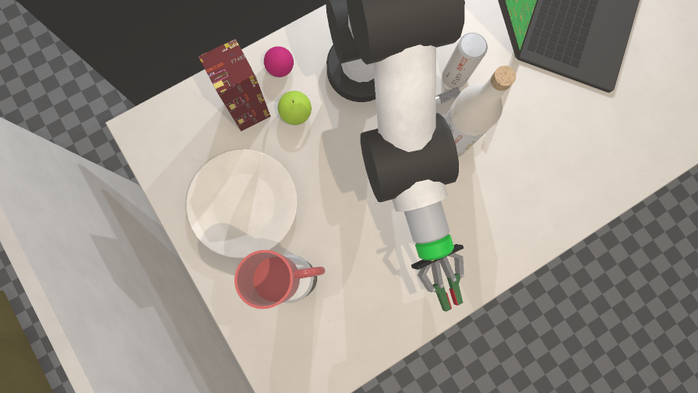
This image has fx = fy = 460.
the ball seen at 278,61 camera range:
0.893 m.
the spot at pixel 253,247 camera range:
0.868 m.
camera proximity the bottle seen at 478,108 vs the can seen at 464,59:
The bottle.
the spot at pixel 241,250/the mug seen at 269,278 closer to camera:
The mug seen at 269,278.
